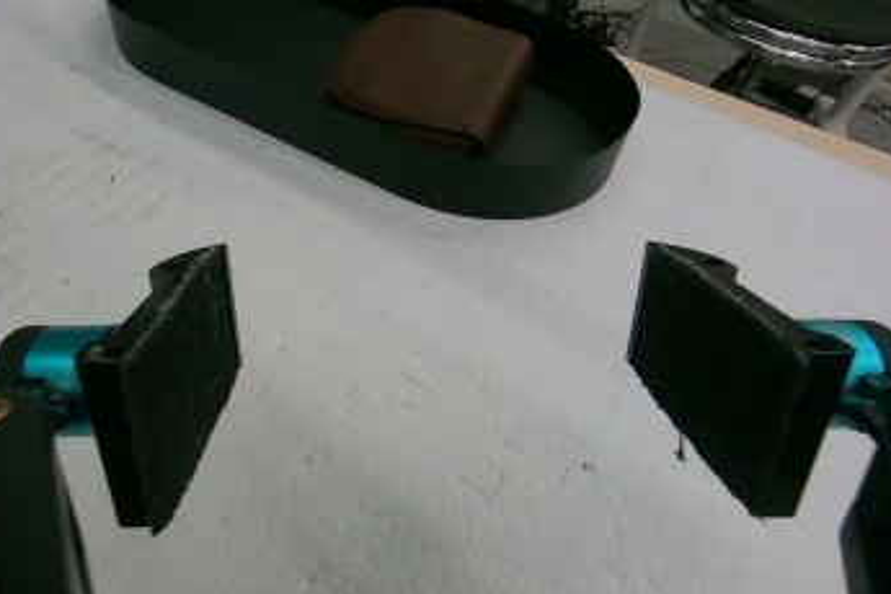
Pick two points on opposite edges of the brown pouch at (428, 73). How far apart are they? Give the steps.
Actual size: about 8.4 cm
Endpoints: (345, 47), (513, 100)
Apparent size = sqrt((513 - 345)^2 + (100 - 47)^2) = 176 px
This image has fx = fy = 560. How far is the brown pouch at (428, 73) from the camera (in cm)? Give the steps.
Distance = focal length * actual size / apparent size = 560 * 8.4 / 176 = 26.7 cm
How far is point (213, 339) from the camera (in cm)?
9.5
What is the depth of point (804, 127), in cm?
36.2
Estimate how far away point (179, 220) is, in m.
0.223
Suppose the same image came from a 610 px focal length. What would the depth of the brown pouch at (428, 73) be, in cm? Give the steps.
Distance = focal length * actual size / apparent size = 610 * 8.4 / 176 = 29.1 cm
